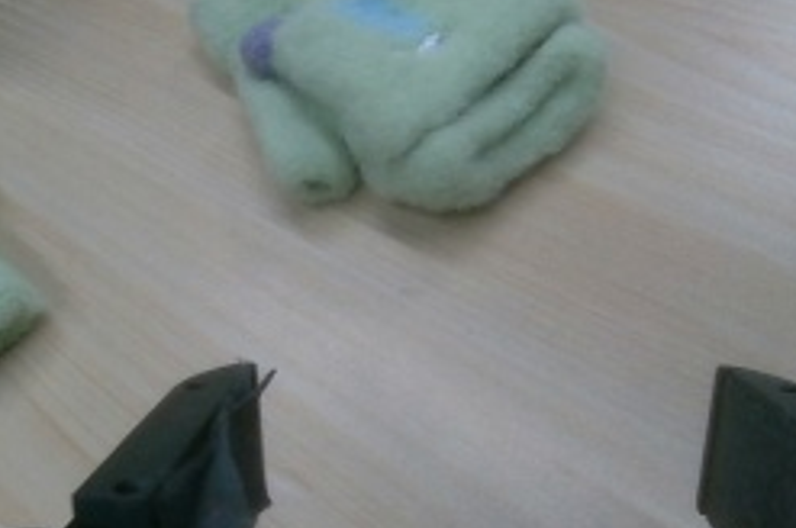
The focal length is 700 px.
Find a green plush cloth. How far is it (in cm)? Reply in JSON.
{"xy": [436, 69], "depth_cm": 15.7}
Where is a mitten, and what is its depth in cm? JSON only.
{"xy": [227, 27], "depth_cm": 19.3}
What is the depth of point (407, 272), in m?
0.161
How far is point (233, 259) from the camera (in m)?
0.170
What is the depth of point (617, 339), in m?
0.144
